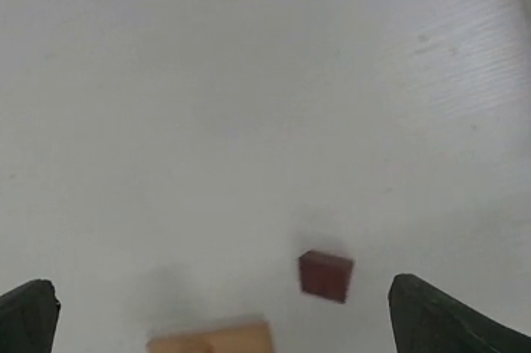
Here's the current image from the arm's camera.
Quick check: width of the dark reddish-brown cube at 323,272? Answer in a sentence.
The dark reddish-brown cube at 323,272 is roughly 3.0 cm across.
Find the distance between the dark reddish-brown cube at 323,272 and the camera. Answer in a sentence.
The z-distance from the camera to the dark reddish-brown cube at 323,272 is 35.0 cm.
